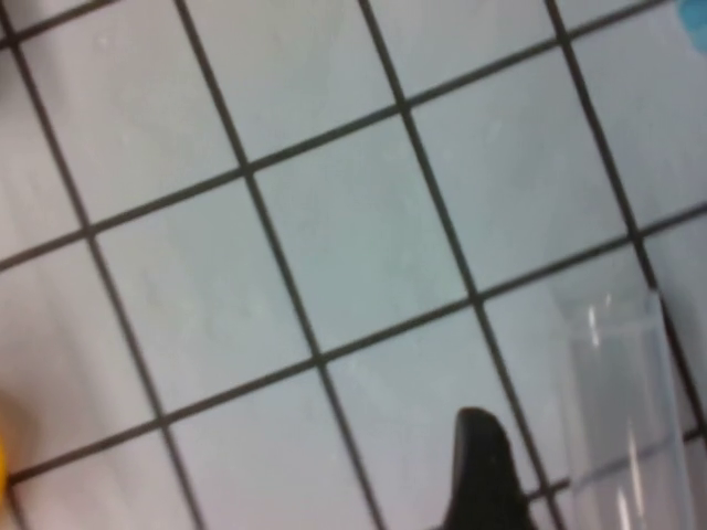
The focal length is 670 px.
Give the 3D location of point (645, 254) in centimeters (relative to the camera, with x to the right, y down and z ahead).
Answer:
(10.3, -0.7, 22.9)

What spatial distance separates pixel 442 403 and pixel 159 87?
0.144 metres

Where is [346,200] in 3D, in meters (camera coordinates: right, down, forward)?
(0.001, -0.025, 0.228)

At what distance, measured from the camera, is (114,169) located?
22.8 centimetres

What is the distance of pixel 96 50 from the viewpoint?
22.7 cm

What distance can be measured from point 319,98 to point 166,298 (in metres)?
0.086

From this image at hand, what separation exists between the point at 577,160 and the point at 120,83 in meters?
0.157

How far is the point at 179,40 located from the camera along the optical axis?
8.94 inches

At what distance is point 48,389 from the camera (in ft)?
0.743

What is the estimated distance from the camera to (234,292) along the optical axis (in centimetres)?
22.8

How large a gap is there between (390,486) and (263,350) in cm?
6.3

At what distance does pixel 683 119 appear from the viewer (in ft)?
0.751

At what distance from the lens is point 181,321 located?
0.228m

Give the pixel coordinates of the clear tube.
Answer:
(621, 410)

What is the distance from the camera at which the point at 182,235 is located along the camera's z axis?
0.748 feet
